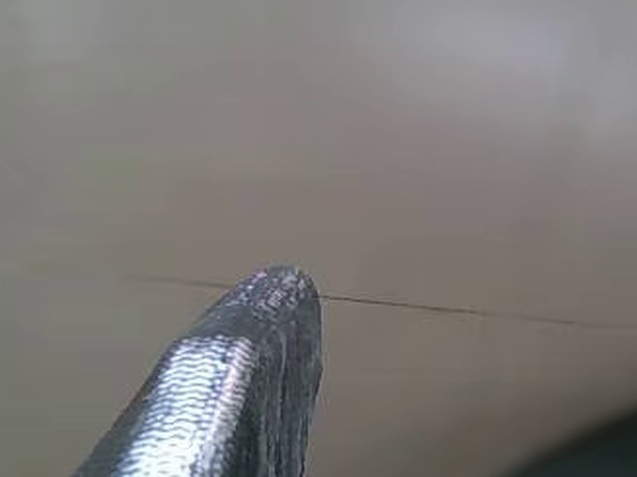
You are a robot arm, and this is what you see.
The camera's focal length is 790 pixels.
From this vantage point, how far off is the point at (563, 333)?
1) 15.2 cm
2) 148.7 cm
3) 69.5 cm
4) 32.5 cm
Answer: 4)
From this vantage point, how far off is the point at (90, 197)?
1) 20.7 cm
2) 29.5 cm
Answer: 2)
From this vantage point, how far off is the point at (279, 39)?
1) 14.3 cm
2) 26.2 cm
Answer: 2)
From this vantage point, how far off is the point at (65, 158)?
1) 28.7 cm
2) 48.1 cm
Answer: 1)
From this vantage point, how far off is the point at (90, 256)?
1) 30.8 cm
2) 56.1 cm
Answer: 1)
